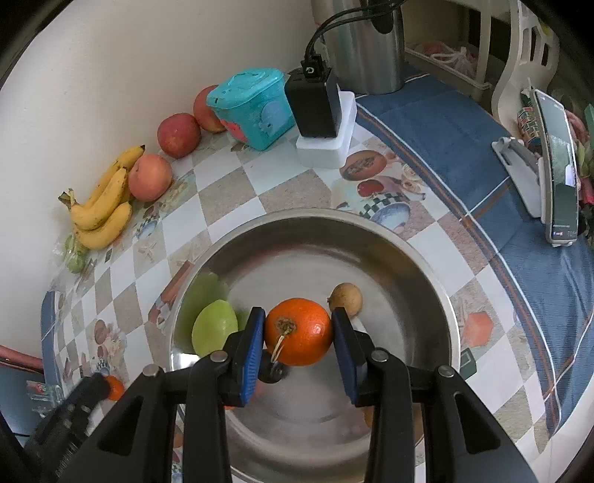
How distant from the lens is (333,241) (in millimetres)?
185

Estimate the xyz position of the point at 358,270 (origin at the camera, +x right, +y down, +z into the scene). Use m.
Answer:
(0.051, 0.012, 0.182)

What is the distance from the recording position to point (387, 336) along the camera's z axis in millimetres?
161

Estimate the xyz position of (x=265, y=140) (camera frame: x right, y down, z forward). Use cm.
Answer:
(-3.8, -14.1, 25.3)

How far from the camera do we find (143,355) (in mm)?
217

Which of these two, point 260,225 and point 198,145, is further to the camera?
point 198,145

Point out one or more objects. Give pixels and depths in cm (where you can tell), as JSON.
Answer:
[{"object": "stand", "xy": [523, 180]}, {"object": "small brown fruit", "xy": [346, 298], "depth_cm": 15.9}, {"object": "white block", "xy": [325, 150], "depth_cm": 21.0}, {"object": "green fruit", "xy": [214, 327], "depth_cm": 17.0}, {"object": "metal can", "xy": [366, 48]}, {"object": "teal box", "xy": [253, 108], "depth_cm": 20.9}]

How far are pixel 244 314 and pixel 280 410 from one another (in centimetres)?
9.3

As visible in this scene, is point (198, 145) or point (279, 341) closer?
point (279, 341)

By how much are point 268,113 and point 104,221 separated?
31.8cm

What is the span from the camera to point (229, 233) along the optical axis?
7.63 inches

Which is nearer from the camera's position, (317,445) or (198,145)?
(317,445)

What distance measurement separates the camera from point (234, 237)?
191mm

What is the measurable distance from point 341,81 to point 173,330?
0.387 metres

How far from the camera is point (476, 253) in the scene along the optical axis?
158mm

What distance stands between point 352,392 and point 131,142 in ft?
1.619

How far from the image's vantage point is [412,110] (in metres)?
0.234

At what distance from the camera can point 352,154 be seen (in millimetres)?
231
